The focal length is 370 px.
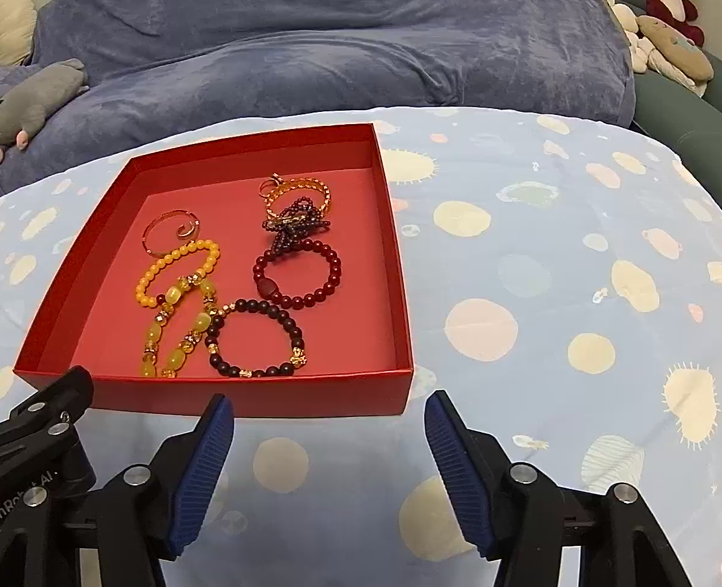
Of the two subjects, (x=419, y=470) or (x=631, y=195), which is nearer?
(x=419, y=470)

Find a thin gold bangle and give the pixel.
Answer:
(169, 234)

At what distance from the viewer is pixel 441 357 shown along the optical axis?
0.22 metres

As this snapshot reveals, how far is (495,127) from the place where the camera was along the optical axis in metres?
0.41

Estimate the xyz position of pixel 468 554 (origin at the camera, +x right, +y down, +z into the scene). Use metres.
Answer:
(0.055, 0.124, 0.143)

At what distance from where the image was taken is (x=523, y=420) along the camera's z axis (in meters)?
0.19

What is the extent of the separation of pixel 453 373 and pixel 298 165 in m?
0.24

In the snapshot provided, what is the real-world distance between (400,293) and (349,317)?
0.180 feet

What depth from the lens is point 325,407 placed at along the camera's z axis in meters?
0.18

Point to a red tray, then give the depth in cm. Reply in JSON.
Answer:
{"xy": [396, 264], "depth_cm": 20.0}

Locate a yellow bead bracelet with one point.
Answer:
(175, 273)

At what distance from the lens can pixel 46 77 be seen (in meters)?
0.75

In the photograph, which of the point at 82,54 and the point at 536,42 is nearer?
the point at 536,42

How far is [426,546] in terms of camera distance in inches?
5.83

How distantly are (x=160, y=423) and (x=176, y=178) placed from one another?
0.25 m

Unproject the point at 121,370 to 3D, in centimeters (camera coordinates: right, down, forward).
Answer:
(-16.0, 5.1, 21.1)

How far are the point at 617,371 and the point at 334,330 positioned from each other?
0.624ft

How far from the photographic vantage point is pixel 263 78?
75.7 cm

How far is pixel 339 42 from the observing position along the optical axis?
2.688ft

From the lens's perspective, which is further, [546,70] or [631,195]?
[546,70]
